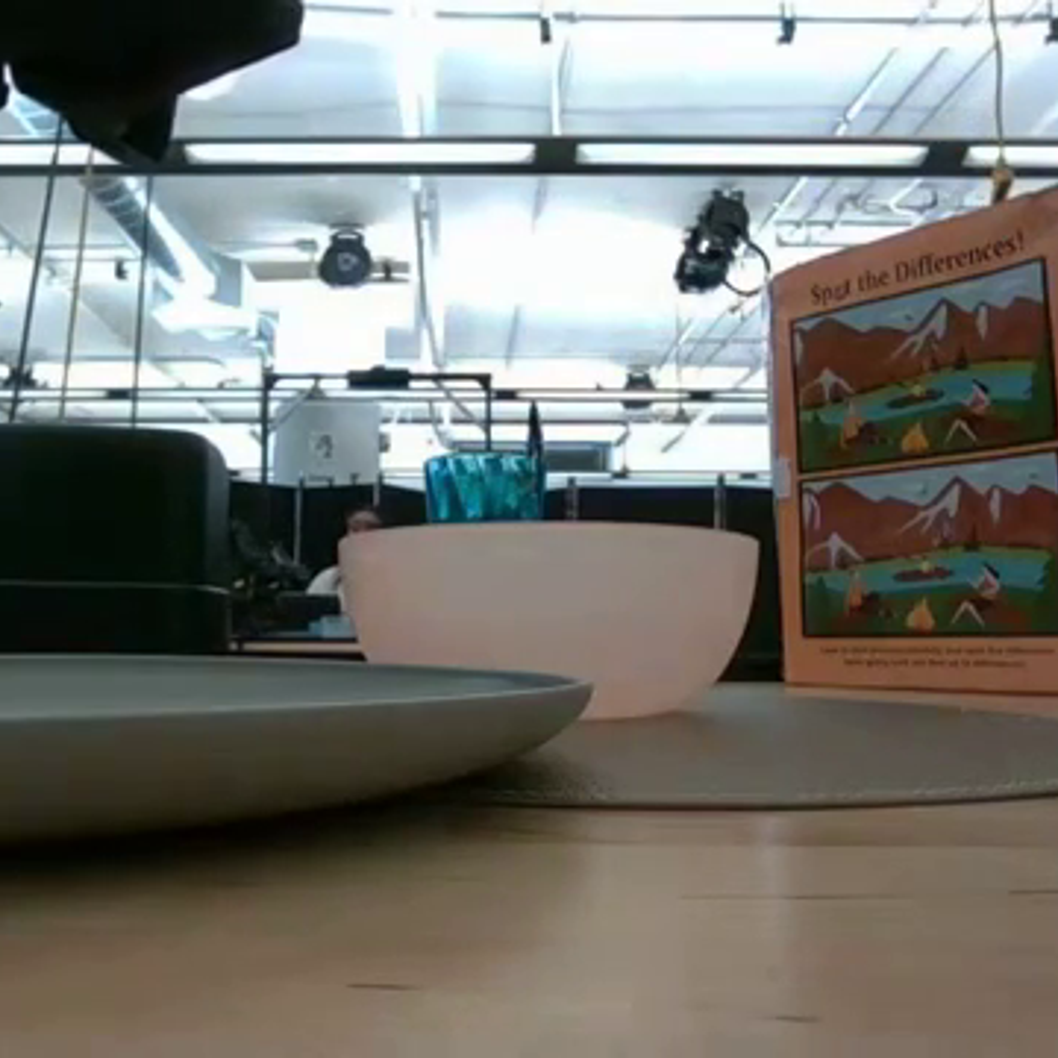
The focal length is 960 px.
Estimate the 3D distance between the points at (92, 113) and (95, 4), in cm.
5.7
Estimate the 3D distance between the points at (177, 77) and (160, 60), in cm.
0.6
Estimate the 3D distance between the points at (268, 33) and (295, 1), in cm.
1.0
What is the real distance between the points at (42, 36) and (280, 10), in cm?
5.9
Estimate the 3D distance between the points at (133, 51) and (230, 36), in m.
0.031
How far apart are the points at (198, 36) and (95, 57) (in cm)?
3.3
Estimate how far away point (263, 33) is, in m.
0.247
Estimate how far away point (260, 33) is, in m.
0.247
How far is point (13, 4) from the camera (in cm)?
21.9
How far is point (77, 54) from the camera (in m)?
0.266
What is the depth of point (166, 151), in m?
0.337
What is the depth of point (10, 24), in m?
0.218
